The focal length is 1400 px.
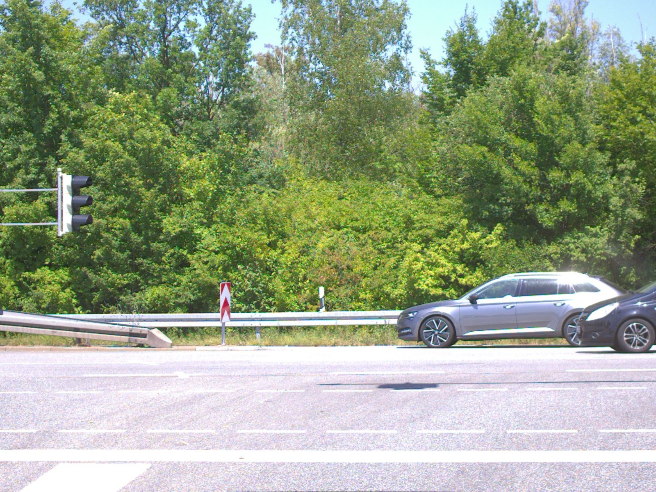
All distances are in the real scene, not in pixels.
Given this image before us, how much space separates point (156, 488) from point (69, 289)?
27733 millimetres

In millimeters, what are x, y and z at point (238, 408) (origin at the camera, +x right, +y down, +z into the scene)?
(-811, 1457, 12714)

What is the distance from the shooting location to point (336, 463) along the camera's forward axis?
9.25 meters

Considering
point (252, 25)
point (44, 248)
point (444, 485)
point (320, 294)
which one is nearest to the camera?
point (444, 485)

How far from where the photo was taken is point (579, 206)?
32.0 metres

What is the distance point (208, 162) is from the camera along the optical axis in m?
36.6

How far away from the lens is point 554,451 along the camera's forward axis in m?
9.68

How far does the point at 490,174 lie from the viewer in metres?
32.9

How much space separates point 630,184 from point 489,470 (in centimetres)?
2518

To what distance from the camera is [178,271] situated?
35.6 meters

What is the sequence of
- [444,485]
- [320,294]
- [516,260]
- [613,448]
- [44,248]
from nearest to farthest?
[444,485] < [613,448] < [516,260] < [320,294] < [44,248]

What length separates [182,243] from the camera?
35.7 metres

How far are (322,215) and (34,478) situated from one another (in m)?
28.6

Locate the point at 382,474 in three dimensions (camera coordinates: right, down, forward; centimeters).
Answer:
(34, 142, 876)

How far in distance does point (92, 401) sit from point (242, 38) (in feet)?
90.7

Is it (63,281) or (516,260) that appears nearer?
(516,260)

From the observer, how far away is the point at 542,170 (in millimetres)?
32404

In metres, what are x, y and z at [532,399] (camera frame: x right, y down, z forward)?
(1.93, 1.44, 13.24)

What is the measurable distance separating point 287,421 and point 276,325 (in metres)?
23.3

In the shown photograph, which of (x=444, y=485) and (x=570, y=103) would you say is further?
(x=570, y=103)

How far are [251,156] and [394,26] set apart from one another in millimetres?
9447

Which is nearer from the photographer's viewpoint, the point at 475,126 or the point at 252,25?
the point at 475,126

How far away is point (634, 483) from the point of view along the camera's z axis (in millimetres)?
8330
